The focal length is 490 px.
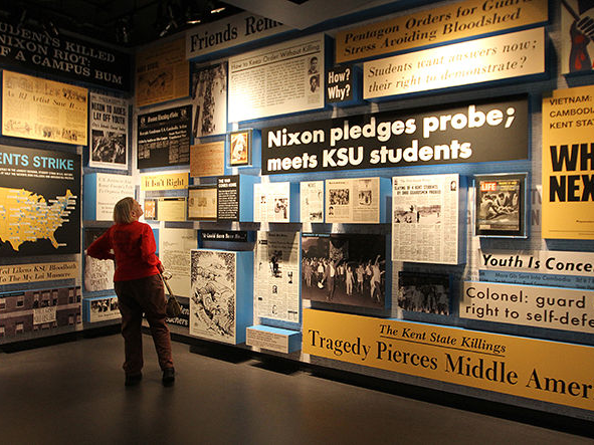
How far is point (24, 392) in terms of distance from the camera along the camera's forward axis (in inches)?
143

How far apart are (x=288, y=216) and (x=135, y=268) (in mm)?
1314

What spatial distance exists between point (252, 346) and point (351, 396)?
126 cm

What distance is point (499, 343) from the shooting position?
321 centimetres

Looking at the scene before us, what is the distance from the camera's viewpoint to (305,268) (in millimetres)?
4160

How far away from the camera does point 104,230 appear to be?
5469mm

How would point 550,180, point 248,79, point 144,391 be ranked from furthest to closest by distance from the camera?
point 248,79, point 144,391, point 550,180

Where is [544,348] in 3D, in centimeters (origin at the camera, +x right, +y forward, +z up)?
(154, 306, -78)

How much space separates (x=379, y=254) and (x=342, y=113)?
122 cm

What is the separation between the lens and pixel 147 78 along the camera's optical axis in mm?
5613

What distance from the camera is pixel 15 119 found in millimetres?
4750

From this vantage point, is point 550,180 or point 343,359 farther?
point 343,359

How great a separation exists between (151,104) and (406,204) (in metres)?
3.41

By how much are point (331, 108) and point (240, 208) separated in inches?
47.0

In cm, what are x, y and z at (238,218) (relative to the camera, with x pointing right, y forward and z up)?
(-53, 447, 4)

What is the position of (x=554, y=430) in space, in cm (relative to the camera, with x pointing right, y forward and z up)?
(159, 304, -128)

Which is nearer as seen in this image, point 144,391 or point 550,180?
point 550,180

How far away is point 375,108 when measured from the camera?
3.90 metres

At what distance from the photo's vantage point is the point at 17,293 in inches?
188

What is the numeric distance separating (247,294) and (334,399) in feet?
4.71

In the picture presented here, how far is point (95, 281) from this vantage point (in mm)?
5422

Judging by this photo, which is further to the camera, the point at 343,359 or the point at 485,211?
the point at 343,359

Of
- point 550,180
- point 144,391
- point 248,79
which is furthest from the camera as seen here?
point 248,79
